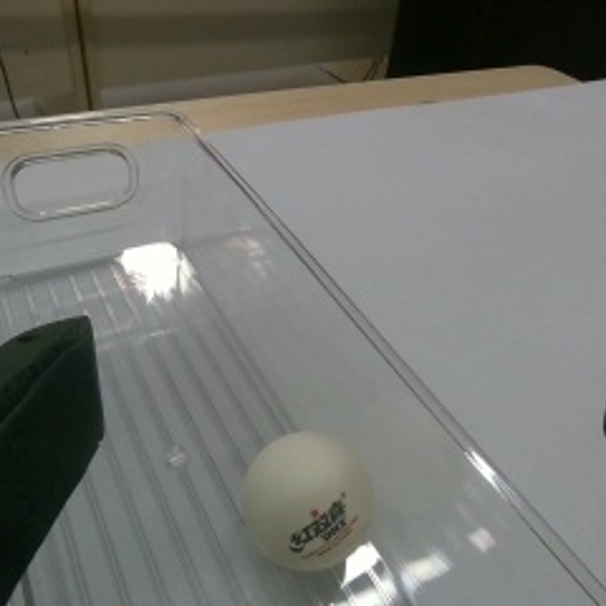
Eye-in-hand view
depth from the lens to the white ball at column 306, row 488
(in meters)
0.153 m

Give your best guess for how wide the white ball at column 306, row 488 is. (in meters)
0.038 m

